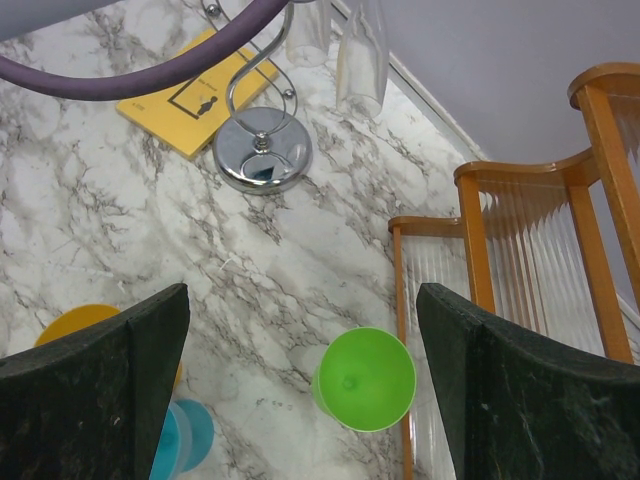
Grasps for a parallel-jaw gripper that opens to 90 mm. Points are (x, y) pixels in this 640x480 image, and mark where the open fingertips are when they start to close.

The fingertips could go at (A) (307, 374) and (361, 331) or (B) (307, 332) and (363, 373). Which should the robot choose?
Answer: B

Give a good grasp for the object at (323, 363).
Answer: [[324, 341], [370, 435]]

